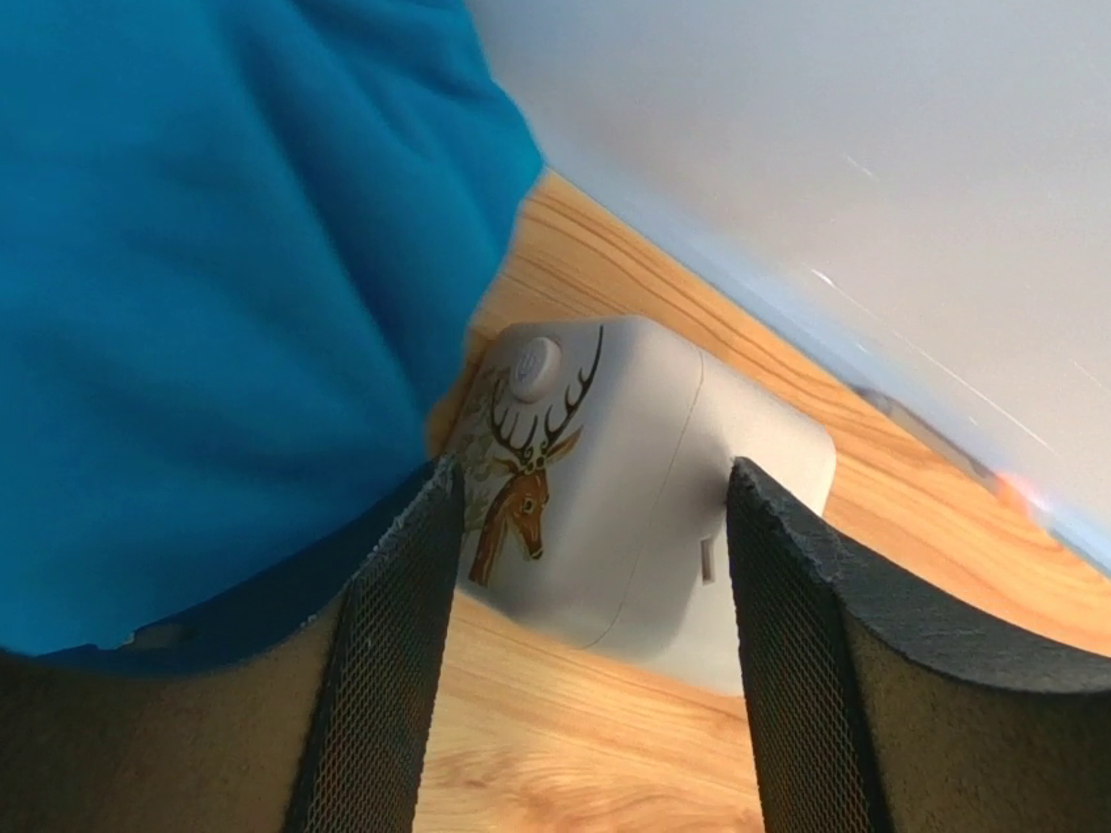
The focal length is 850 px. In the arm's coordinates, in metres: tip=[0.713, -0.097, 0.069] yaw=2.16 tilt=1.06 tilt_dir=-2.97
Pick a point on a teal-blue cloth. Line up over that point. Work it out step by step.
Teal-blue cloth: at (80, 244)
Going straight down, the gripper lands at: (591, 478)
Error right in the picture ≈ -0.078 m
Error up in the picture ≈ 0.032 m
Picture right, in the arm's axes = (cos(yaw), sin(yaw)) = (cos(2.16), sin(2.16)) = (-0.556, 0.831)
Picture up, in the arm's axes = (-sin(yaw), cos(yaw)) = (-0.831, -0.556)
Move = error right * picture right + error up * picture up = -0.078 * (-0.556, 0.831) + 0.032 * (-0.831, -0.556) = (0.017, -0.083) m
Goal = tip + move = (0.713, -0.097) + (0.017, -0.083) = (0.730, -0.180) m
Distance to move = sqrt(0.017^2 + (-0.083)^2) = 0.085 m
Lined up before the move (within 0.02 m)? 0.085 >= 0.02, so no
